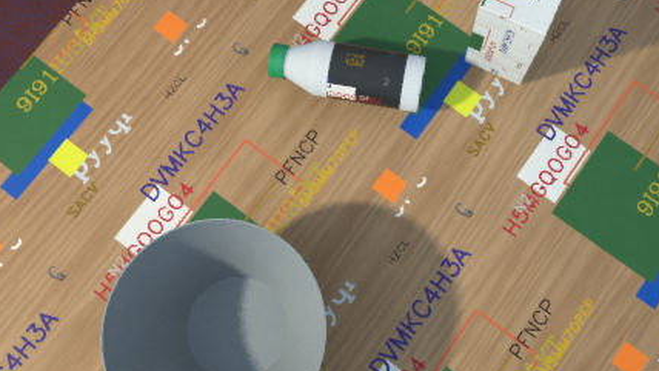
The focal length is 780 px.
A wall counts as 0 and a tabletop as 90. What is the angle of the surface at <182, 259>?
25 deg
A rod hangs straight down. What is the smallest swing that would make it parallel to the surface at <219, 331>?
90 deg
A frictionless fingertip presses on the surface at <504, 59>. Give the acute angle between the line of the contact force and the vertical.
90 deg
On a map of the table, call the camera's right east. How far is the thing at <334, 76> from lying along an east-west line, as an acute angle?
11 deg
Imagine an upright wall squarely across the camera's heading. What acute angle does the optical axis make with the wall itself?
10 deg
